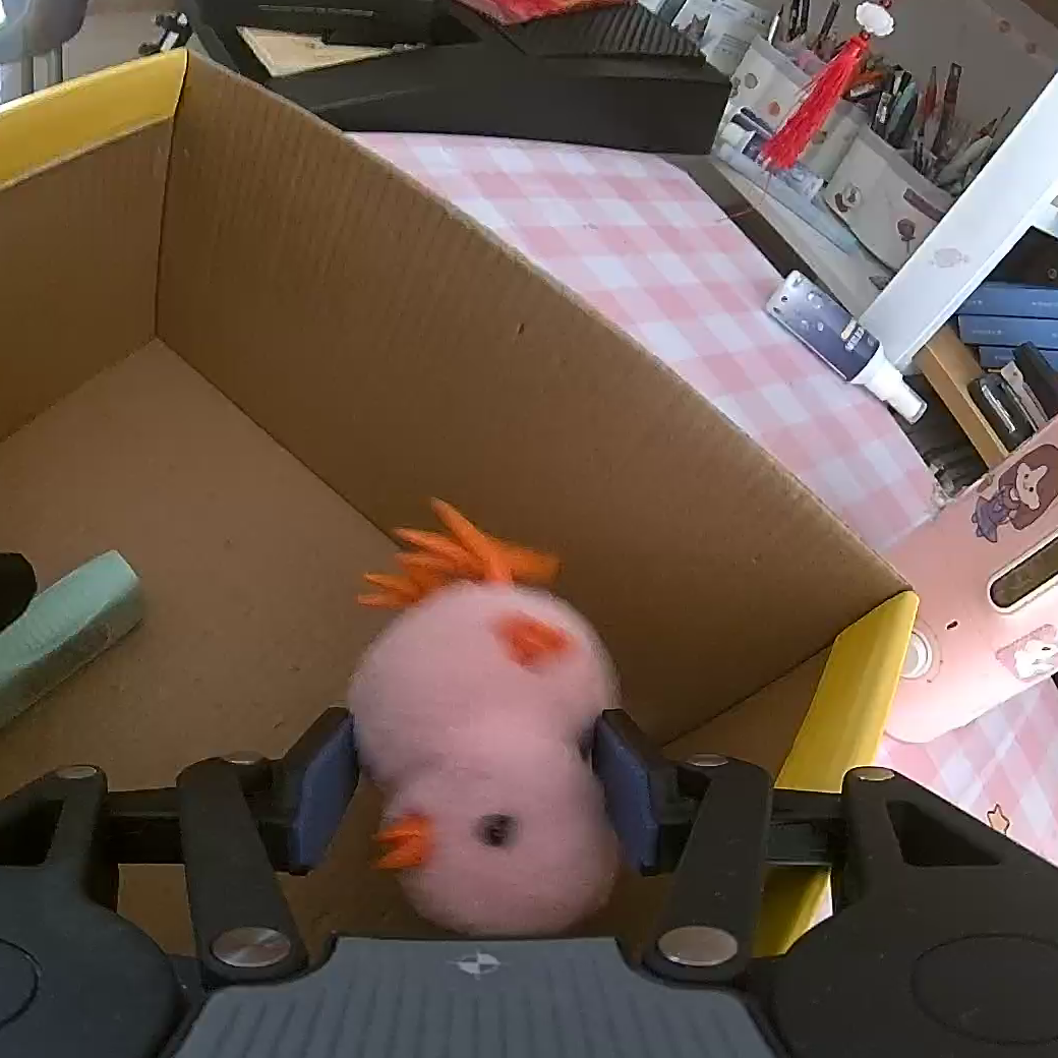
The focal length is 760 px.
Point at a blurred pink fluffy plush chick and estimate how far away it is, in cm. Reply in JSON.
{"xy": [491, 746], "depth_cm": 12.0}
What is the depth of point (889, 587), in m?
0.147
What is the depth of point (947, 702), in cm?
25.2
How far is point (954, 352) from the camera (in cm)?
42.1
